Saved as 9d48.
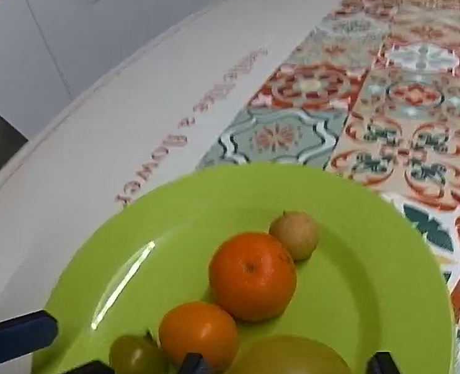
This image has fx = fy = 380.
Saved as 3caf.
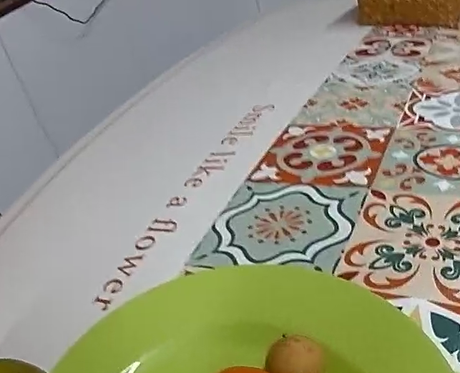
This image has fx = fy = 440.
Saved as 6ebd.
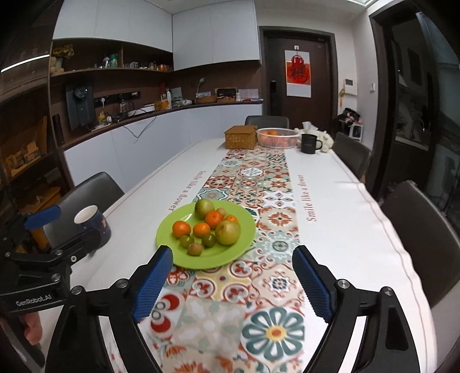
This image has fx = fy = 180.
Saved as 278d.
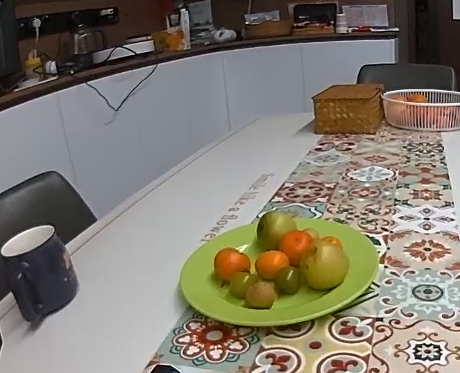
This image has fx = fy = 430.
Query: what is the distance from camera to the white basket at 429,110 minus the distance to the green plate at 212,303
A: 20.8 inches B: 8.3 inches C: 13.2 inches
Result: A: 20.8 inches
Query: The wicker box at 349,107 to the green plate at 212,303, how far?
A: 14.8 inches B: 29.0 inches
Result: B: 29.0 inches
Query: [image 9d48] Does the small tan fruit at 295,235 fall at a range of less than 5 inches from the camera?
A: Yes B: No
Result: B: No
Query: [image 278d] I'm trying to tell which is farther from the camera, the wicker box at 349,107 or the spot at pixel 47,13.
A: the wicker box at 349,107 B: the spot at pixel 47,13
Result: B: the spot at pixel 47,13
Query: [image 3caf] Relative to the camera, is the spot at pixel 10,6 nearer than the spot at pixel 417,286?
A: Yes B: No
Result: B: No
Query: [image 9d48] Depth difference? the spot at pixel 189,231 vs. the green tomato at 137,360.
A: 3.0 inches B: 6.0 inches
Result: A: 3.0 inches
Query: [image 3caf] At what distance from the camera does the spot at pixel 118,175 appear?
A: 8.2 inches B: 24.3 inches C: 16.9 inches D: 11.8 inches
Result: C: 16.9 inches
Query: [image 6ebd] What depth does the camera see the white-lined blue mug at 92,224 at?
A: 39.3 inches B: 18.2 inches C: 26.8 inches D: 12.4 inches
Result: D: 12.4 inches
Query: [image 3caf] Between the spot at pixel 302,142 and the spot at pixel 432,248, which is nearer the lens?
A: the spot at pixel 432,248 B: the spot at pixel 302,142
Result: A: the spot at pixel 432,248
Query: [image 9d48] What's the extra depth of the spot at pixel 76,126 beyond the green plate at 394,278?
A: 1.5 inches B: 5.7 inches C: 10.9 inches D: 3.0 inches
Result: C: 10.9 inches
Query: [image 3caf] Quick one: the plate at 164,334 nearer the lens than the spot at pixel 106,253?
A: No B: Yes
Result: B: Yes
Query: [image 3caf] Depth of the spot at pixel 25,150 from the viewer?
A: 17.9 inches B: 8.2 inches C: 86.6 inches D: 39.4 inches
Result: D: 39.4 inches
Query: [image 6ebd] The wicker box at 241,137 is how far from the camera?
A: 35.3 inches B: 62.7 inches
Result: A: 35.3 inches
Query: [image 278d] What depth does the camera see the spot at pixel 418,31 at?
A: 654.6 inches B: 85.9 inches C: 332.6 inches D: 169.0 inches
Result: B: 85.9 inches
